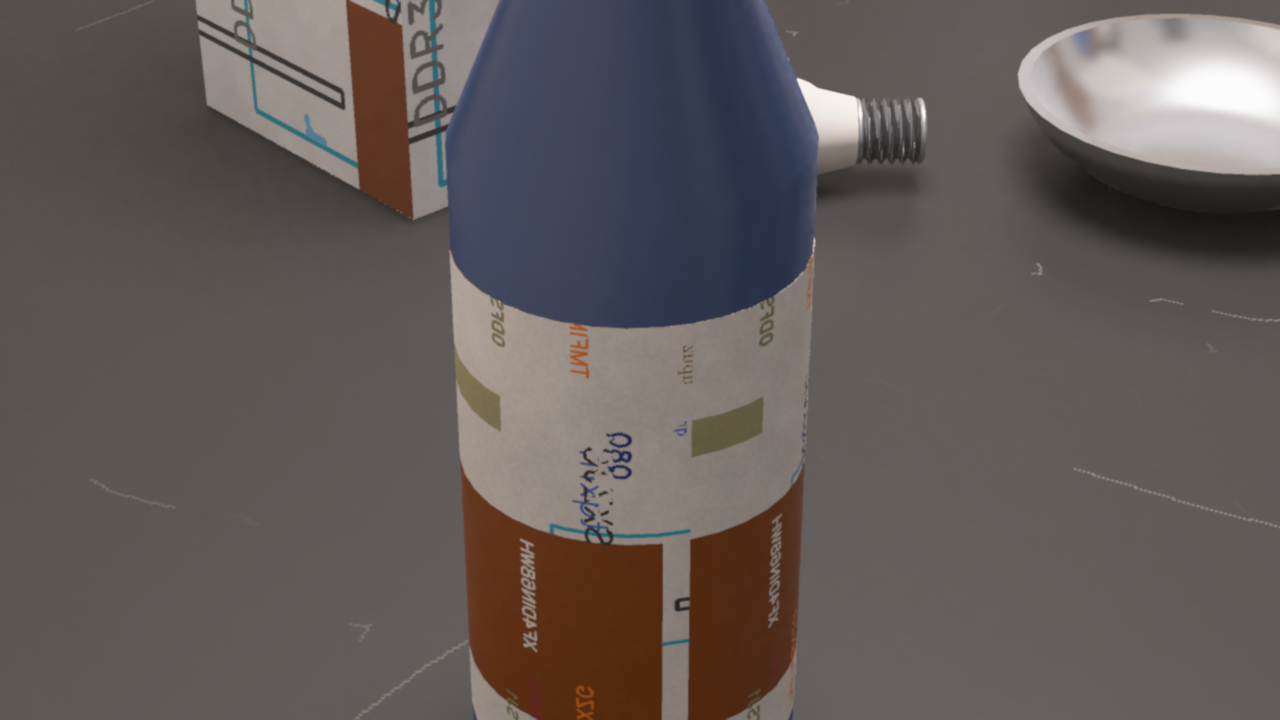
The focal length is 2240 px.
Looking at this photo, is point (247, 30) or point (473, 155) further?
point (247, 30)

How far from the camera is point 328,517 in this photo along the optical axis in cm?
44.1

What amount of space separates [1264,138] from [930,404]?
15.8cm

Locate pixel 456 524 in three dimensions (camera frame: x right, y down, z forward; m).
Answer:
(-0.036, 0.032, 0.439)

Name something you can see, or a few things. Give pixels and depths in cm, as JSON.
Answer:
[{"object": "bowl", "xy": [1165, 107], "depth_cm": 59.3}]

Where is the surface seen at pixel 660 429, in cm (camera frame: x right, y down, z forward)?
(0.3, 1.0, 31.6)

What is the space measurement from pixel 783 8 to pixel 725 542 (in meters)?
0.361

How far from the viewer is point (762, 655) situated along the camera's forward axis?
348mm

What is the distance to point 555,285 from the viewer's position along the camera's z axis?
306mm

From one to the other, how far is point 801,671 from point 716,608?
70mm

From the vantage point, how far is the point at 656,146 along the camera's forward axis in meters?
0.297

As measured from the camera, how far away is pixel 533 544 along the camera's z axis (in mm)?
331

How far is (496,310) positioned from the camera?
12.39 inches

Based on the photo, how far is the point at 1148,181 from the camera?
53.0cm

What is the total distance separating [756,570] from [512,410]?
0.046 meters

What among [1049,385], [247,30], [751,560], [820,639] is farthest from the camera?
[247,30]

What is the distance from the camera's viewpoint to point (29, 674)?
1.312 ft

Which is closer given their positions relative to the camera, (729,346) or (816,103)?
(729,346)
